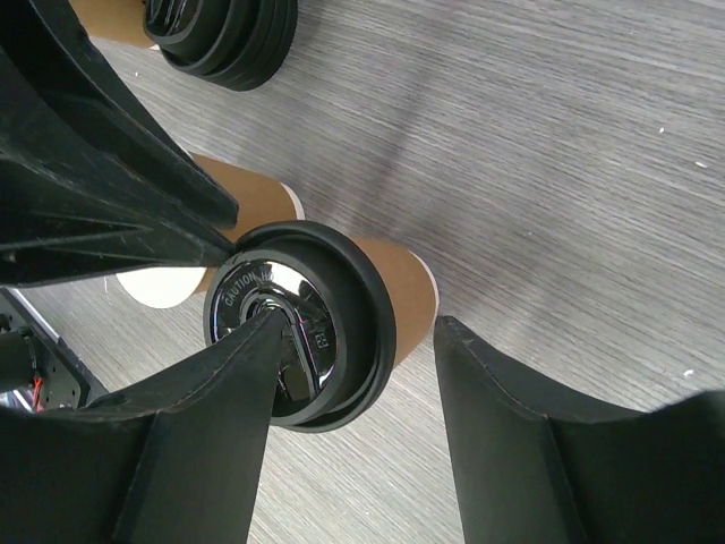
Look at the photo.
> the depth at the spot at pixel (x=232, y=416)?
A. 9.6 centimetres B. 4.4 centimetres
A.
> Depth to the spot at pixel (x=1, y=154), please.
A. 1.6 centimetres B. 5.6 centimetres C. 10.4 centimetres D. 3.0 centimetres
C.
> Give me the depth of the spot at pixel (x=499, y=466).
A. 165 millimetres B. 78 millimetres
B.
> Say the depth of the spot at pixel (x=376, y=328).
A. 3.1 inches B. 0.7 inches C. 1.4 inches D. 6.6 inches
D.
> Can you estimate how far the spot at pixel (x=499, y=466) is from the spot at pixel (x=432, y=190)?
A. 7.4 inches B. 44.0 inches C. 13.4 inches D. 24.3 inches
A.
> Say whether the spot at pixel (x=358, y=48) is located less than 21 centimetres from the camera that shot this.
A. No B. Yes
A.
